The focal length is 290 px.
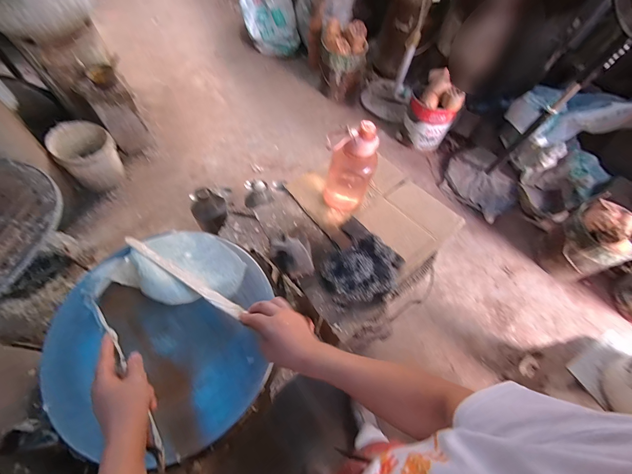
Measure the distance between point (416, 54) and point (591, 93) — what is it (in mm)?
1067

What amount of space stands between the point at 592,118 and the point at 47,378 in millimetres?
2371

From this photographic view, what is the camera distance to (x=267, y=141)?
1.965m

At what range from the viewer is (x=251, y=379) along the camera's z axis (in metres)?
0.480

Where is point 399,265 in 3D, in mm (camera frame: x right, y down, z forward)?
(198, 69, 696)

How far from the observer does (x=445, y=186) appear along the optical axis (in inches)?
71.16

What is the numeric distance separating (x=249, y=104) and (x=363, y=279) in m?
1.872

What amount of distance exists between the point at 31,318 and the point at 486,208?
6.596 ft

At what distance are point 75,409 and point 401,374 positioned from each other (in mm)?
485

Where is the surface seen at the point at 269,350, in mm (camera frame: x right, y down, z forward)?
(-71, 172, 445)

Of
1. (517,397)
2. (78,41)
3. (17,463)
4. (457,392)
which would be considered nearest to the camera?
(517,397)

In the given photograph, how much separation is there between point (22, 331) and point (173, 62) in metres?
2.239

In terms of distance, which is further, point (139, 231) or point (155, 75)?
point (155, 75)

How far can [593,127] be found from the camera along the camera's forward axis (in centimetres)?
161.4

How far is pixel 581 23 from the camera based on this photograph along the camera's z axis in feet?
5.071

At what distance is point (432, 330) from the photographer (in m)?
1.382

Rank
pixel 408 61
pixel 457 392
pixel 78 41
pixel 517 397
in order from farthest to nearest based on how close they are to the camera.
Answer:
pixel 408 61 → pixel 78 41 → pixel 457 392 → pixel 517 397

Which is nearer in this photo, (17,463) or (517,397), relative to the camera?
(517,397)

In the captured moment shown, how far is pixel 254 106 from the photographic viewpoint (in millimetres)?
2101

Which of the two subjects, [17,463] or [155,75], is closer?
[17,463]

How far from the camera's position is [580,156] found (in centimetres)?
157.5

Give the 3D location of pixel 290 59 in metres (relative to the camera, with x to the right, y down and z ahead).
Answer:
(-0.212, -1.486, 2.452)

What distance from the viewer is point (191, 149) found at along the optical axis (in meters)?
1.820
